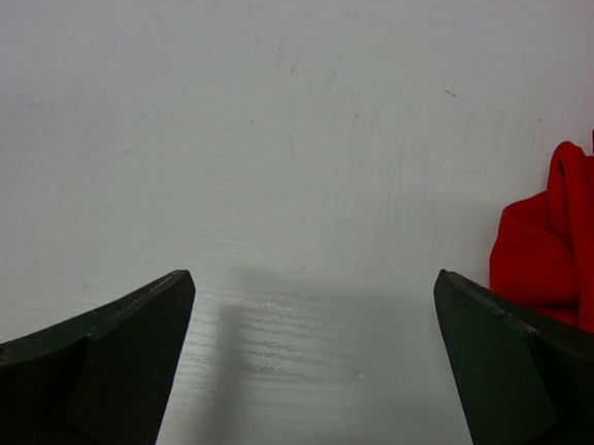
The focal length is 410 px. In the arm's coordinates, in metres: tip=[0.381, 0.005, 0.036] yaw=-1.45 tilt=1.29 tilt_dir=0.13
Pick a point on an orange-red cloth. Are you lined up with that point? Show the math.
Orange-red cloth: at (566, 259)
Going straight down, the gripper lands at: (312, 302)
Offset right in the picture ≈ 0.101 m
Offset up in the picture ≈ 0.011 m
Picture right, in the arm's axes = (cos(yaw), sin(yaw)) = (cos(-1.45), sin(-1.45)) = (0.121, -0.993)
Picture up, in the arm's axes = (-sin(yaw), cos(yaw)) = (0.993, 0.121)
Move = offset right × picture right + offset up × picture up = 0.101 × (0.121, -0.993) + 0.011 × (0.993, 0.121) = (0.023, -0.099) m
Target = tip + move = (0.381, 0.005) + (0.023, -0.099) = (0.404, -0.094) m
Distance to move = √(0.023² + (-0.099)²) = 0.102 m
Lined up (within 0.02 m)? 0.102 ≥ 0.02, so no
